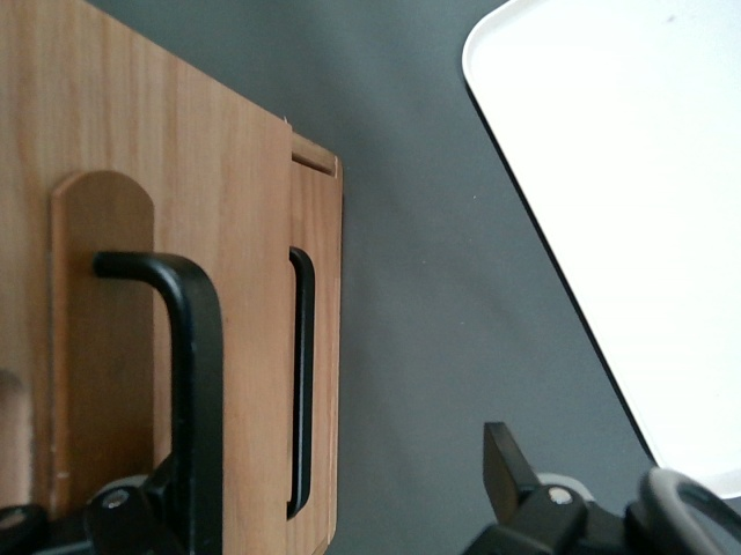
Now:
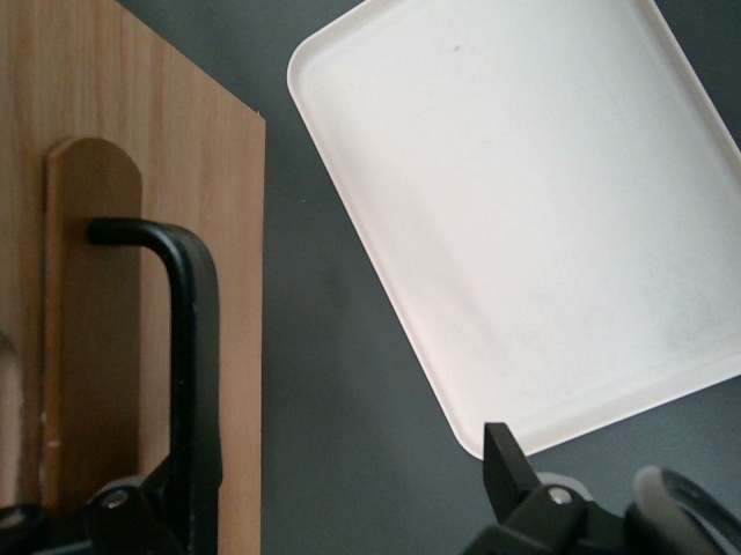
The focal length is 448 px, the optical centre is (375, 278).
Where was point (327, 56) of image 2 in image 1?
[507, 35]
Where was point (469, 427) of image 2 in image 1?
[668, 452]
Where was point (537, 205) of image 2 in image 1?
out of view
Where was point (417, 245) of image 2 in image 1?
[611, 248]
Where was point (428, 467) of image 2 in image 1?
[615, 492]
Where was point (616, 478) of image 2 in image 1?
out of view
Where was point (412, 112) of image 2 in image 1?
[610, 97]
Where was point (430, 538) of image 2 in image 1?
out of view
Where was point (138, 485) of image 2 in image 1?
on the gripper
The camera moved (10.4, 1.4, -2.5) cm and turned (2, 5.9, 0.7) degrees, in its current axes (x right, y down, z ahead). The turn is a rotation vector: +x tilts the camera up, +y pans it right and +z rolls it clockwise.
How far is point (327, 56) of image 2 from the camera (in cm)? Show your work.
Same point in image 1: (507, 35)
Lens distortion: small
Corrected for the turn = (507, 35) rotated by (-2, -5.9, -0.7) degrees = (454, 59)
Disparity in x = 454 - 327 = 127 px
Pixels from centre = 454 - 375 = 79 px
Depth = (focal length * move right - pixels from centre * move ahead) / disparity = (448 * 10.4 - 79 * (-2.5)) / 127 = (4659.2 - (-197.5)) / 127 = 4856.7 / 127 = 38.2 cm
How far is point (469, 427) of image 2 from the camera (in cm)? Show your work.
Same point in image 1: (668, 452)
Lens distortion: small
Corrected for the turn = (668, 452) rotated by (-2, -5.9, -0.7) degrees = (612, 456)
Disparity in x = 612 - 469 = 143 px
Pixels from centre = 612 - 375 = 237 px
Depth = (focal length * move right - pixels from centre * move ahead) / disparity = (448 * 10.4 - 237 * (-2.5)) / 143 = (4659.2 - (-592.5)) / 143 = 5251.7 / 143 = 36.7 cm
